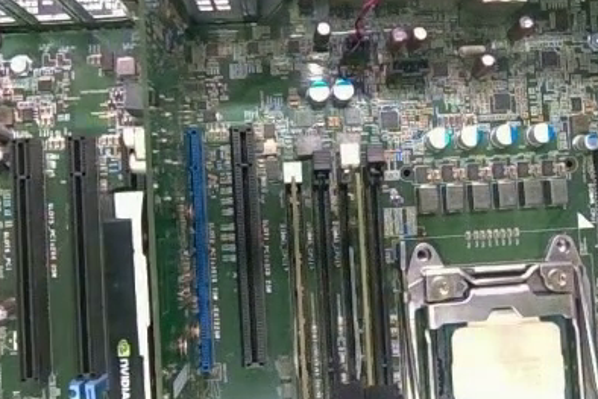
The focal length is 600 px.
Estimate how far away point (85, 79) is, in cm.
23.2
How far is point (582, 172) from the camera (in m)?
0.241
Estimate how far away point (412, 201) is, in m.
0.236
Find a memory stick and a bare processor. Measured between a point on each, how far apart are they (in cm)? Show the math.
Memory stick: pixel (354, 281), depth ≈ 23.1 cm
Bare processor: pixel (500, 372), depth ≈ 22.7 cm
Offset in the image plane ≈ 6.5 cm
Depth offset = 23.1 - 22.7 = 0.4 cm
Distance = √(offset in the image plane² + depth offset²) = √(6.5² + 0.4²) = 6.5 cm
